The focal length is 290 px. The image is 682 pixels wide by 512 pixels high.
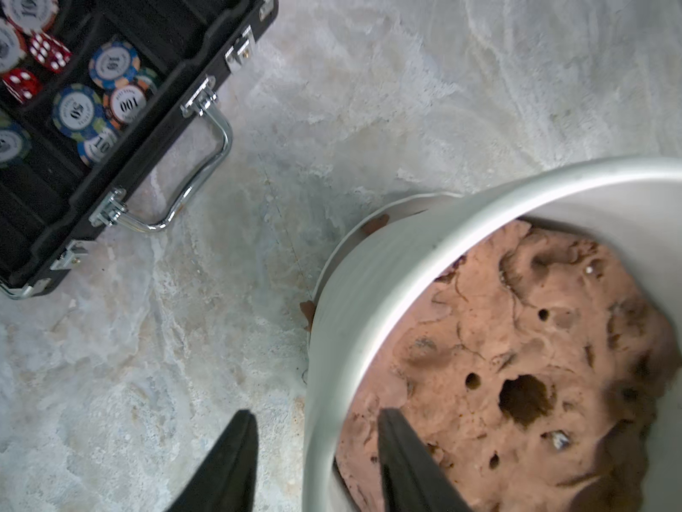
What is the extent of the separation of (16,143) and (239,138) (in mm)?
165

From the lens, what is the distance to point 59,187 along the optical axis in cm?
21.2

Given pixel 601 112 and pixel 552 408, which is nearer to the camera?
pixel 552 408

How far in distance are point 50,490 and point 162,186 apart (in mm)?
281

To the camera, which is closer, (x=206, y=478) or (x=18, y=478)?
(x=206, y=478)

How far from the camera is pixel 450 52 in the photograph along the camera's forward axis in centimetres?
25.2

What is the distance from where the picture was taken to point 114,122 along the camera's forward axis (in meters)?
0.214

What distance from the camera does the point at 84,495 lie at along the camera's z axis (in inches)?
9.46

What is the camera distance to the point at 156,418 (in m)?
0.243

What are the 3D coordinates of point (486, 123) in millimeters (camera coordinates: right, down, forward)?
(123, -106, 259)

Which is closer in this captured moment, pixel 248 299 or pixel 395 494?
pixel 395 494

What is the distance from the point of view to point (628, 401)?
0.477ft

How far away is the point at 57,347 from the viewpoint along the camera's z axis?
0.232 metres

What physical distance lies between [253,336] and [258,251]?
0.071m

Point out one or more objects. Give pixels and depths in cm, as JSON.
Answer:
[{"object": "open black case", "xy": [46, 176], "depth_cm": 21.1}]

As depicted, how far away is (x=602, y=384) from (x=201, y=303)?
264 mm

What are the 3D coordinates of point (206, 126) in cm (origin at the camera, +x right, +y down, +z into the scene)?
(-11.4, -10.2, 23.5)

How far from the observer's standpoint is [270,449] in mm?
255
